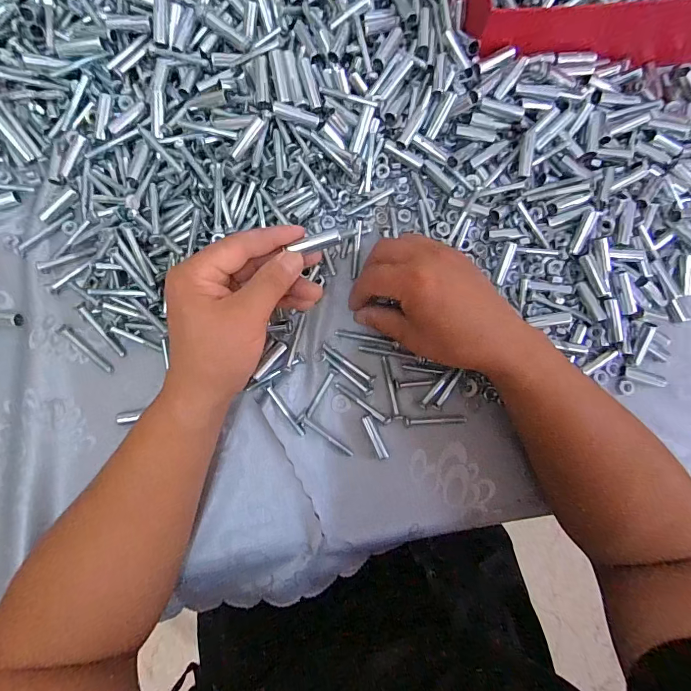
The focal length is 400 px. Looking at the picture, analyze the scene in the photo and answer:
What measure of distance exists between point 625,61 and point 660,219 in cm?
16.2

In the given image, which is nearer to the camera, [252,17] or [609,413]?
[609,413]

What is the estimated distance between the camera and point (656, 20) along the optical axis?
377 mm

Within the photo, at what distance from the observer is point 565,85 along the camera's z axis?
0.377 m

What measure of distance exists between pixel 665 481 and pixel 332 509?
0.807ft

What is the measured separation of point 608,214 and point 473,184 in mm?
122

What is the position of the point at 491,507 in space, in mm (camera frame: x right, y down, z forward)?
(126, 140, 348)

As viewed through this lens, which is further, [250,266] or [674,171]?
[674,171]

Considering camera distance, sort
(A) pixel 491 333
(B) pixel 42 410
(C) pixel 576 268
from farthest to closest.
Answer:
(C) pixel 576 268, (B) pixel 42 410, (A) pixel 491 333

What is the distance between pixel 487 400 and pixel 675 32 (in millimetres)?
398

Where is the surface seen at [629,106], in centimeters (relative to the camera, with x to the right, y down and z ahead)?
(27.1, -22.8, 38.5)

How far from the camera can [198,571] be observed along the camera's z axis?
33.1 centimetres

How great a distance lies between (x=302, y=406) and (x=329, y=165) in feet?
0.711

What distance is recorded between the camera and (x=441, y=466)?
0.351 meters

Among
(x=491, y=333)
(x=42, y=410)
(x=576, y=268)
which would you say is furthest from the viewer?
(x=576, y=268)

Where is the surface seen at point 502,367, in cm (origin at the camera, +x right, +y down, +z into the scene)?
(11.1, 1.6, 28.4)

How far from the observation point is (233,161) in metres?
0.341

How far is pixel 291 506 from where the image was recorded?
1.100ft

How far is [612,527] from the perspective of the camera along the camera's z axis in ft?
0.996

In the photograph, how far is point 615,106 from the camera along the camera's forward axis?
387mm

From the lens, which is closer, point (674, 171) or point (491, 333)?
point (491, 333)

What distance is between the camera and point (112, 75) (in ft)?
1.170

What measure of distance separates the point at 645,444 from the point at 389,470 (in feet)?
0.632
